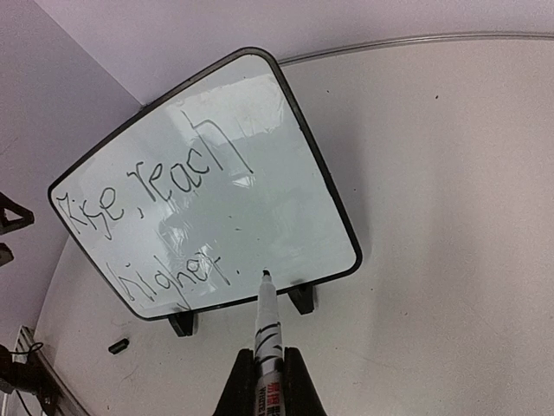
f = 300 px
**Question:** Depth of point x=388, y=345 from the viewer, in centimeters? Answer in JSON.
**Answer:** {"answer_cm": 23.4}

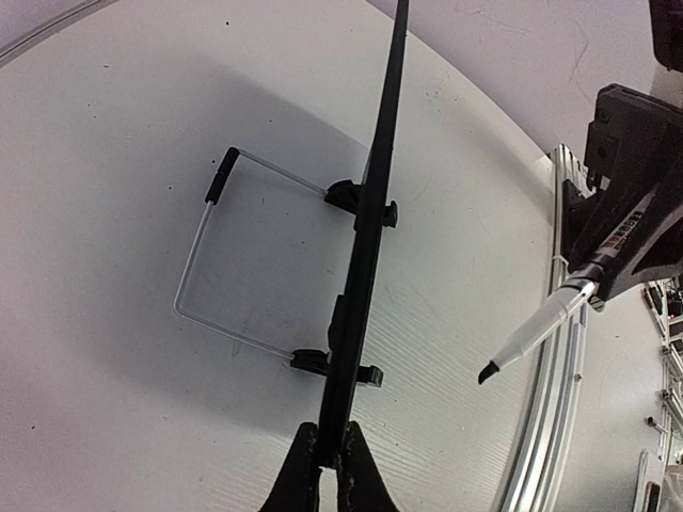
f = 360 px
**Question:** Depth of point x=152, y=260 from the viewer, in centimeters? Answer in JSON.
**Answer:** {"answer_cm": 25.5}

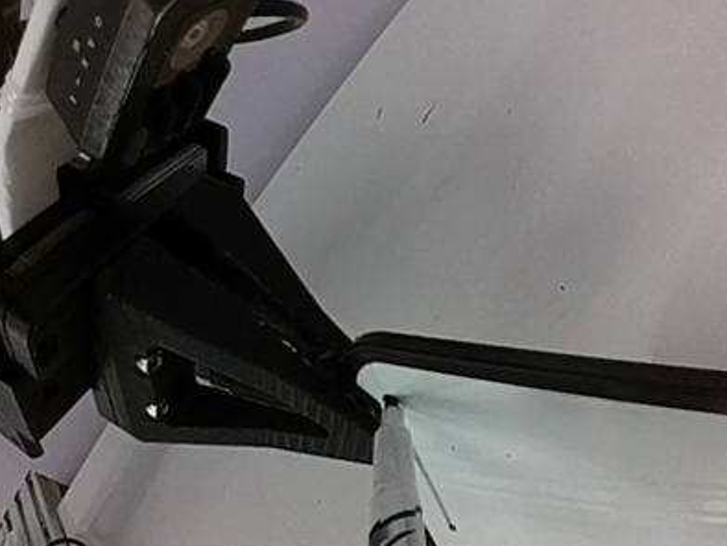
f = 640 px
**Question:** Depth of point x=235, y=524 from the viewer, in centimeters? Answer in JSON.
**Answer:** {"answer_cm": 41.9}

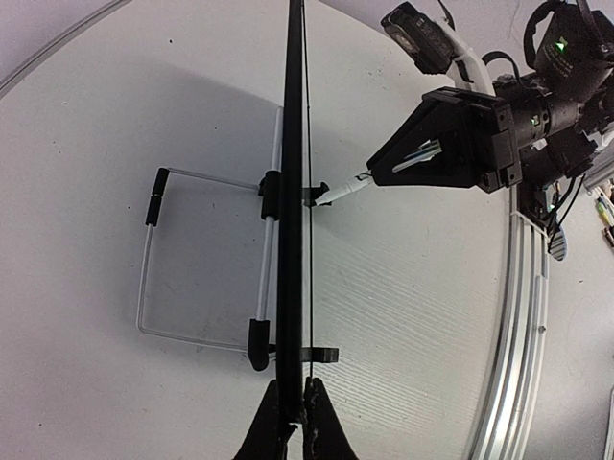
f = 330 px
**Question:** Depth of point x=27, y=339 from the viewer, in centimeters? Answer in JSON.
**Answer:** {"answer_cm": 20.3}

